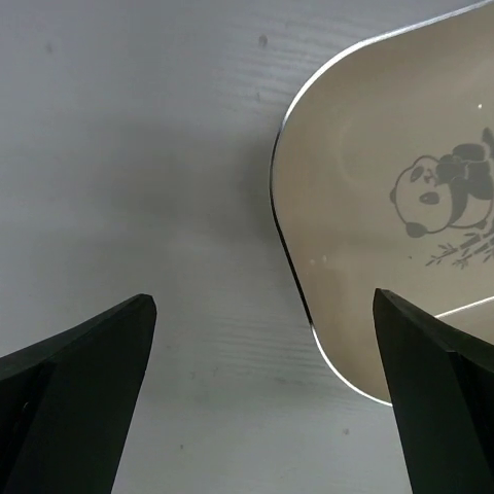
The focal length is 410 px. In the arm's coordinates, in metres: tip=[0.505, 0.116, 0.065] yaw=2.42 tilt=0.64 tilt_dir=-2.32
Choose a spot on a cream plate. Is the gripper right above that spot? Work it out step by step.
Cream plate: pixel (438, 167)
Spot straight below the gripper: (265, 274)
Offset right in the picture ≈ 0.074 m
Offset up in the picture ≈ 0.048 m
Picture right, in the arm's axes = (cos(yaw), sin(yaw)) = (cos(2.42), sin(2.42)) = (-0.751, 0.661)
Picture up, in the arm's axes = (-sin(yaw), cos(yaw)) = (-0.661, -0.751)
Move = offset right × picture right + offset up × picture up = 0.074 × (-0.751, 0.661) + 0.048 × (-0.661, -0.751) = (-0.087, 0.013) m
Goal = tip + move = (0.505, 0.116) + (-0.087, 0.013) = (0.418, 0.129) m
Distance to move = √((-0.087)² + 0.013²) = 0.088 m
Lined up (within 0.02 m)? 0.088 ≥ 0.02, so no
